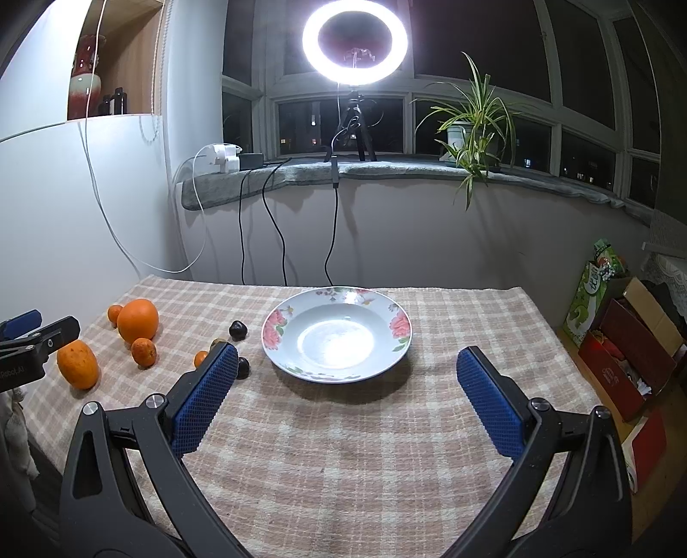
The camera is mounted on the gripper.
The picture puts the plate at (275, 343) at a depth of 0.296 m.
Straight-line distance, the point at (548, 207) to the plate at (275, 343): 0.674 m.
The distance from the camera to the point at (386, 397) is 0.249 m.
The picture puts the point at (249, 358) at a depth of 0.304 m.
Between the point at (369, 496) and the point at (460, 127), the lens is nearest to the point at (369, 496).
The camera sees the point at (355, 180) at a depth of 0.544 m.
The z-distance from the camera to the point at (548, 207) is 0.508 m.
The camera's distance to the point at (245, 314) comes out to 0.388 m.
